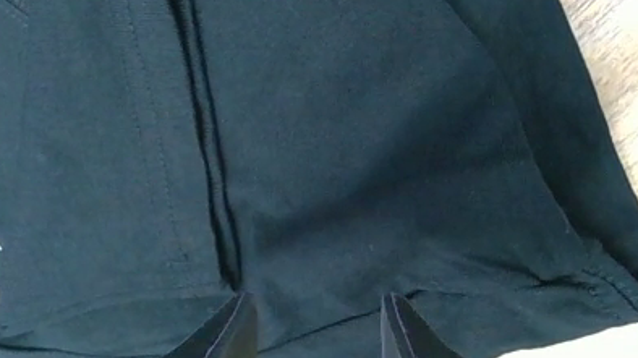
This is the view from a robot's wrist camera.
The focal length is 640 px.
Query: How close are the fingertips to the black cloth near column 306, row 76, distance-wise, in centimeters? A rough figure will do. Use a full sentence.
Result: The gap between the jaw tips and the black cloth near column 306, row 76 is about 7 cm.
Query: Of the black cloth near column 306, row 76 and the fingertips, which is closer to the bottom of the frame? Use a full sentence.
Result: The fingertips are closer to the bottom edge than the black cloth near column 306, row 76.
